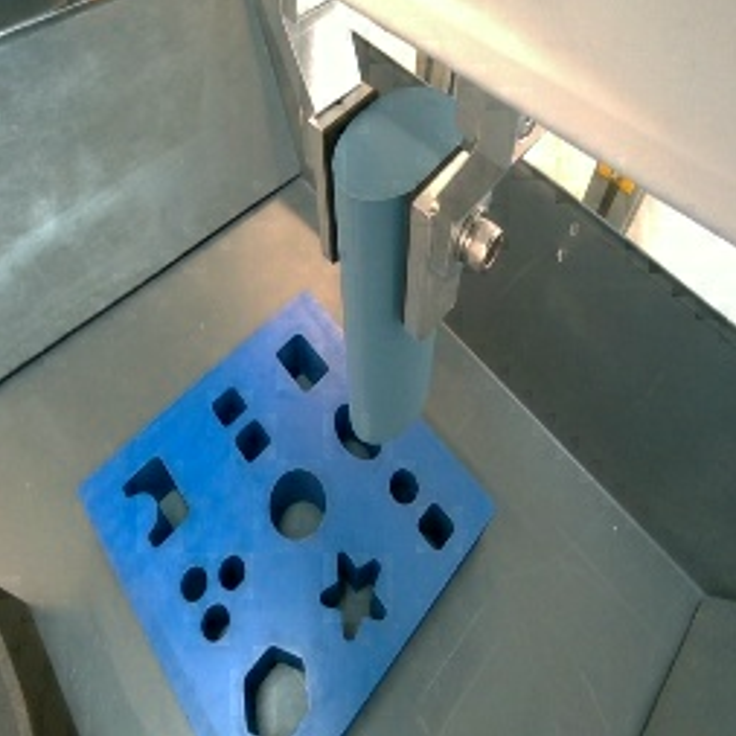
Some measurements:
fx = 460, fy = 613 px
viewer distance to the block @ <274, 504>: 0.36 m
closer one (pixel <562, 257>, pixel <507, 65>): pixel <507, 65>
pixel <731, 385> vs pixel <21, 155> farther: pixel <21, 155>
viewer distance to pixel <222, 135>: 0.50 m
